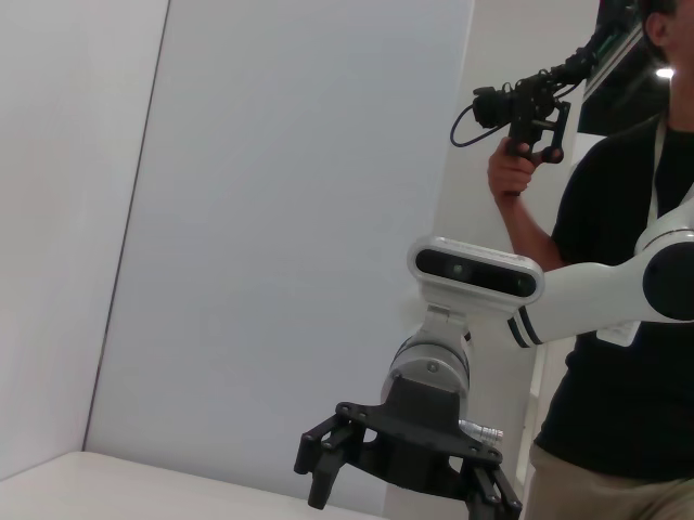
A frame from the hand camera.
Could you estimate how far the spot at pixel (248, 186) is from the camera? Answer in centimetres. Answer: 81.0
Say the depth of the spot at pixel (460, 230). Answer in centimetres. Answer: 160.0
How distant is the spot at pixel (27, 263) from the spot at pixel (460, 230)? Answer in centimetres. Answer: 112.1
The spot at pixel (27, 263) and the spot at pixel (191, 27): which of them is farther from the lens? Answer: spot at pixel (191, 27)
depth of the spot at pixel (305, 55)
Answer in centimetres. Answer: 80.8
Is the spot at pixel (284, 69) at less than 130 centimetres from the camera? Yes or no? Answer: Yes.
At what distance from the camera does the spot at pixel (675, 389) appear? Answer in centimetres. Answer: 85.8
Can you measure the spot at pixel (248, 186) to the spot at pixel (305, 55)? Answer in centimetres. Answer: 17.4
